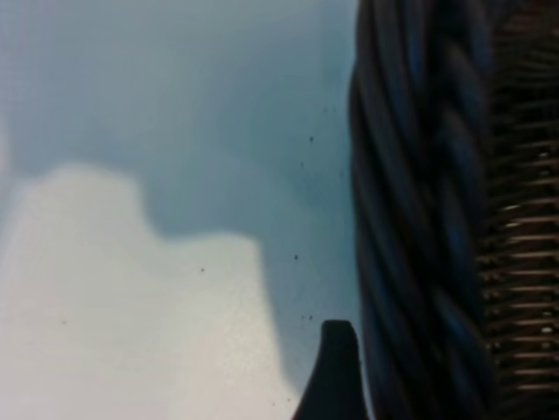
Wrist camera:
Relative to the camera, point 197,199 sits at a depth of 16.8 centimeters.
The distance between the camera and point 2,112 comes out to 15.3 centimeters.
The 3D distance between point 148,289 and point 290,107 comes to 8.6 centimeters.
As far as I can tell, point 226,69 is 16.5 centimeters from the camera.
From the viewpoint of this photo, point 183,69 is 16.2 centimeters away.
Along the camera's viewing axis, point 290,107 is 16.9 centimeters out.
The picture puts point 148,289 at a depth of 16.8 centimeters.
